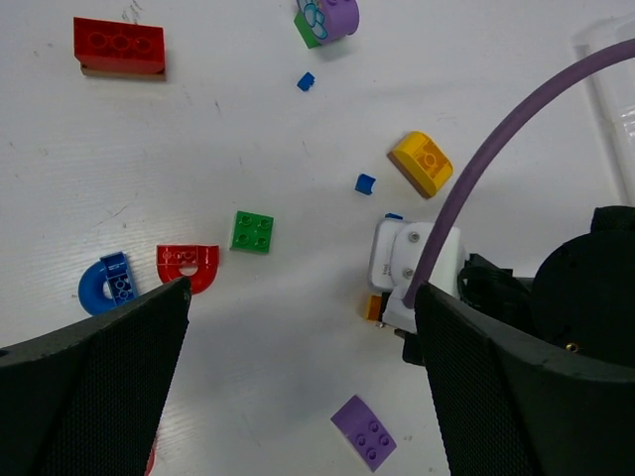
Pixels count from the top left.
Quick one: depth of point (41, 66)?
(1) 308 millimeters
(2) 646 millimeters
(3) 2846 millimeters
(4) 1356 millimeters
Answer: 1
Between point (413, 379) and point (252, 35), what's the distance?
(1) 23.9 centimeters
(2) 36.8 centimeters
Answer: 2
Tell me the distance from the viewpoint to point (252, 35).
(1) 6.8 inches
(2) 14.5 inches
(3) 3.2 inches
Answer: 2
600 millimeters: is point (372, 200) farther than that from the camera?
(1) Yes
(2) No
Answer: 2
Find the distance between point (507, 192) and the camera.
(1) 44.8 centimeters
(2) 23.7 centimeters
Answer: 1
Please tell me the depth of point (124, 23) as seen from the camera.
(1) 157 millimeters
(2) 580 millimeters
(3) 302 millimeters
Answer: 3
